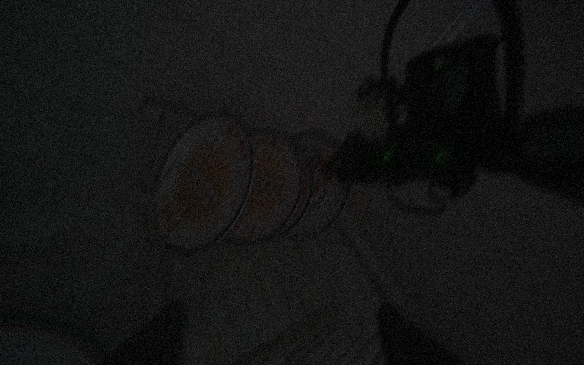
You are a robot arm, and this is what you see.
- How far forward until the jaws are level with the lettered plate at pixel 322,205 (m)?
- 0.271 m
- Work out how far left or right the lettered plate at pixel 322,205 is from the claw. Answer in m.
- 0.081 m to the right
